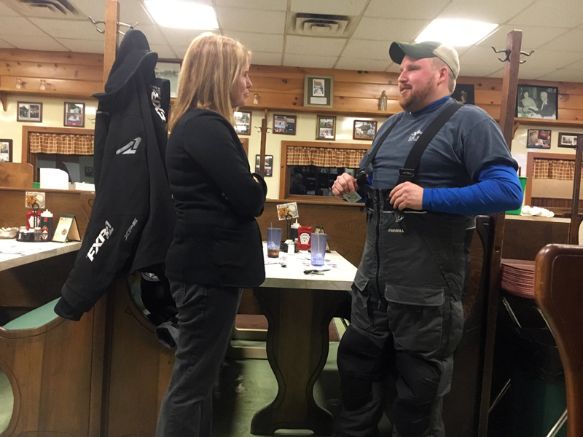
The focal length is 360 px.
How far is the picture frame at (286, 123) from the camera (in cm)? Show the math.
Edge pixels: (273, 124), (296, 124)
Real size ≈ 32.2 cm
Size in pixels = 296 − 273 = 23 px
Depth = focal length × real size / size in pixels = 360 × 32.2 / 23 = 504.0 cm
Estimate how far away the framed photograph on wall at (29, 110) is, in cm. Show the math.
Edge pixels: (16, 112), (42, 112)
Real size ≈ 34.0 cm
Size in pixels = 42 − 16 = 26 px
Depth = focal length × real size / size in pixels = 360 × 34.0 / 26 = 470.8 cm
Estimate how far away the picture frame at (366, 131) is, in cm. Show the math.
Edge pixels: (353, 130), (376, 130)
Real size ≈ 33.3 cm
Size in pixels = 376 − 353 = 23 px
Depth = focal length × real size / size in pixels = 360 × 33.3 / 23 = 521.2 cm
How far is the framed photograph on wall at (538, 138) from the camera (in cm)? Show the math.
Edge pixels: (527, 138), (550, 138)
Real size ≈ 33.9 cm
Size in pixels = 550 − 527 = 23 px
Depth = focal length × real size / size in pixels = 360 × 33.9 / 23 = 530.6 cm
